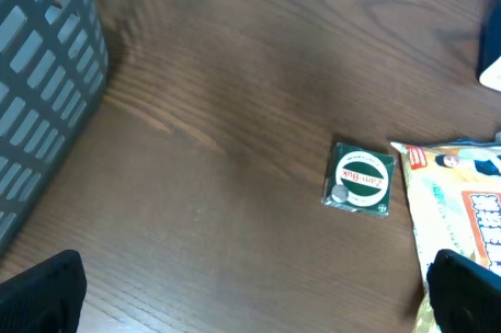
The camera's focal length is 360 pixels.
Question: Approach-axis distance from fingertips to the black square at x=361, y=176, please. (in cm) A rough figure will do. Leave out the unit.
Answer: 24

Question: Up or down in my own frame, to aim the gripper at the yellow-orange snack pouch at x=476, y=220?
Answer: down

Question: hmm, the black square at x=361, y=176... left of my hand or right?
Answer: right

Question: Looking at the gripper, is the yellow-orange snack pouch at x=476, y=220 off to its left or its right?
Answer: right

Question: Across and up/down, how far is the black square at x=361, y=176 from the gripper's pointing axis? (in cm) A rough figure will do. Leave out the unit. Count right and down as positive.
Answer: [11, 11]

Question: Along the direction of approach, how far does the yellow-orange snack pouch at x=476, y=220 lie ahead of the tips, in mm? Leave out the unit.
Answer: 198

